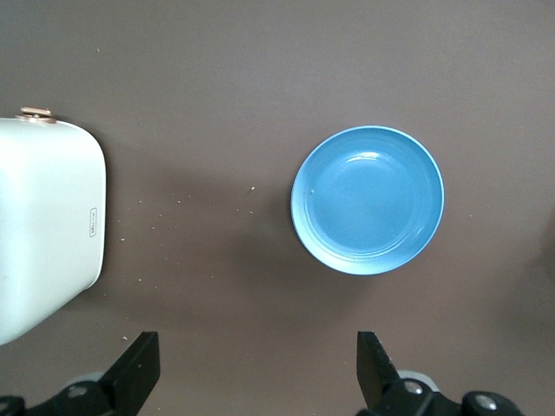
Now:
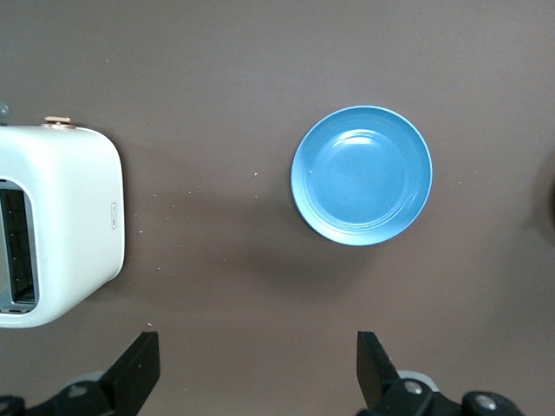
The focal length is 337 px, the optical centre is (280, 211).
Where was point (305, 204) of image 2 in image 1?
[304, 225]
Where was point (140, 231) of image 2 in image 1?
[122, 239]
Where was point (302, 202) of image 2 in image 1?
[300, 223]
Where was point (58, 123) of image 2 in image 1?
[36, 116]
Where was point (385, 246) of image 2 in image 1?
[386, 276]
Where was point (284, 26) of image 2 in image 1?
[297, 30]
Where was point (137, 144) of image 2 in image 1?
[125, 144]
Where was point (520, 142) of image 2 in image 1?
[538, 178]
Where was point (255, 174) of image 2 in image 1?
[252, 188]
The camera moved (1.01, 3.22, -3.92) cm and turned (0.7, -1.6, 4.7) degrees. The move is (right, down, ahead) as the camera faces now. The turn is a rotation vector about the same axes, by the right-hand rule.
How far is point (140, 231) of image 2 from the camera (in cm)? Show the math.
Match in image 1: (122, 239)
Lens distortion: small
Corrected for the turn = (122, 239) rotated by (-0.7, 1.6, -4.7) degrees = (136, 255)
Disparity in y = 255 − 231 = 24 px
Pixels from centre = 255 − 211 = 44 px
Depth = (focal length × move down − pixels from centre × move ahead) ÷ disparity = (337 × 3.22 − 44 × (-3.92)) ÷ 24 = (1085.14 − (-172.48)) ÷ 24 = 1257.62 ÷ 24 = 52.4 cm
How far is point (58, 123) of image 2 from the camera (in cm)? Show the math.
Match in image 1: (36, 116)
Lens distortion: small
Corrected for the turn = (36, 116) rotated by (-0.7, 1.6, -4.7) degrees = (44, 142)
Disparity in y = 142 − 123 = 19 px
Pixels from centre = 142 − 211 = -69 px
Depth = (focal length × move down − pixels from centre × move ahead) ÷ disparity = (337 × 3.22 − (-69) × (-3.92)) ÷ 19 = (1085.14 − 270.48) ÷ 19 = 814.66 ÷ 19 = 42.9 cm
